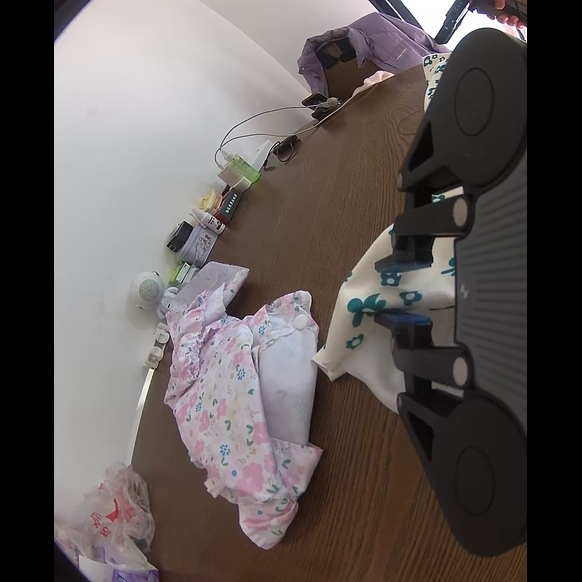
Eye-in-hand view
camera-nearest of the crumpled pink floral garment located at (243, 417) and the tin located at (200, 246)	the crumpled pink floral garment
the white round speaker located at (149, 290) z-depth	49 cm
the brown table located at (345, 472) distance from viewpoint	16 cm
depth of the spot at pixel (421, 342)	9 cm
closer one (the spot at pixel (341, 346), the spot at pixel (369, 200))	the spot at pixel (341, 346)
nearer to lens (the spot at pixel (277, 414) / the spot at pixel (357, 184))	the spot at pixel (277, 414)
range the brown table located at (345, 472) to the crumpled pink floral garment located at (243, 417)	8 cm
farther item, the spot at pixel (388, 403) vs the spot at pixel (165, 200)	the spot at pixel (165, 200)
